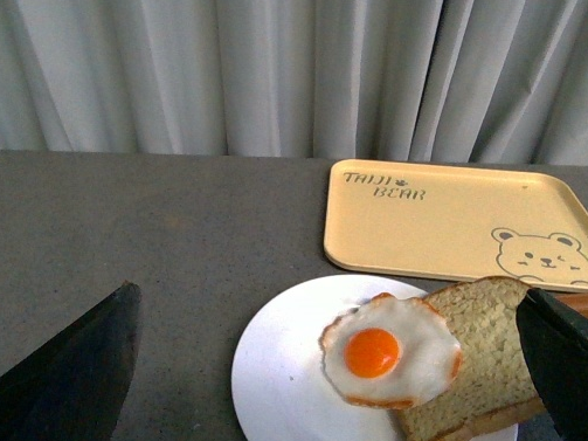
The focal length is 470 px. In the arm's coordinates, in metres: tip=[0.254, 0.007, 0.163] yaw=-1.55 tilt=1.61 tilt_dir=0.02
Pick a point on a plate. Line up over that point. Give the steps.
Plate: at (299, 426)
Going straight down, the gripper lands: below the picture
Gap right in the picture ~ 0.009 m
Gap up in the picture ~ 0.136 m
Picture right, in the arm's axes = (cos(yaw), sin(yaw)) = (cos(-1.55), sin(-1.55)) = (0.021, -1.000)
Picture up, in the arm's axes = (-sin(yaw), cos(yaw)) = (1.000, 0.021)
Move = gap right * picture right + gap up * picture up = 0.009 * (0.021, -1.000) + 0.136 * (1.000, 0.021) = (0.136, -0.006) m
Target = tip + move = (0.254, 0.007) + (0.136, -0.006) = (0.390, 0.001) m
Distance to move = sqrt(0.136**2 + (-0.006)**2) = 0.136 m
Lined up already (within 0.02 m)? 0.136 >= 0.02, so no
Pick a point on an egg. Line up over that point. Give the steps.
Egg: at (393, 353)
Going straight down, the gripper lands: below the picture
Gap right in the picture ~ 0.074 m
Gap up in the picture ~ 0.163 m
Picture right, in the arm's axes = (cos(yaw), sin(yaw)) = (cos(-1.55), sin(-1.55)) = (0.021, -1.000)
Picture up, in the arm's axes = (-sin(yaw), cos(yaw)) = (1.000, 0.021)
Move = gap right * picture right + gap up * picture up = 0.074 * (0.021, -1.000) + 0.163 * (1.000, 0.021) = (0.165, -0.071) m
Target = tip + move = (0.254, 0.007) + (0.165, -0.071) = (0.419, -0.064) m
Distance to move = sqrt(0.165**2 + (-0.071)**2) = 0.180 m
Lined up already (within 0.02 m)? 0.180 >= 0.02, so no
